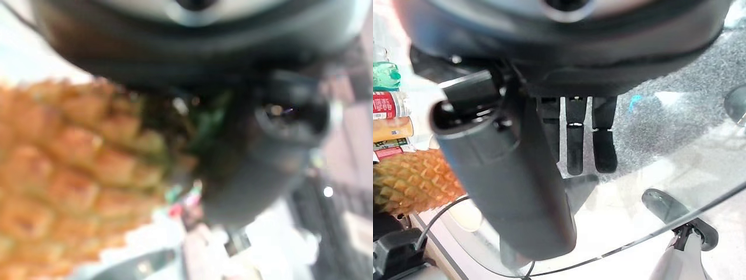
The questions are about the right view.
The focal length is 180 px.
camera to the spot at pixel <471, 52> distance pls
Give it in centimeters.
4.3 cm.

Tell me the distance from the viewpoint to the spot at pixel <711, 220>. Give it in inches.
18.4 in.

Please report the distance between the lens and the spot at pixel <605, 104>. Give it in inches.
4.9 in.

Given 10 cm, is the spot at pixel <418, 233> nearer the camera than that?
Nope.

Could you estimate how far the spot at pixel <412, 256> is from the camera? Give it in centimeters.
16.0 cm.

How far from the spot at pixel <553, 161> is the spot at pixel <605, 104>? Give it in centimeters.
7.6 cm.

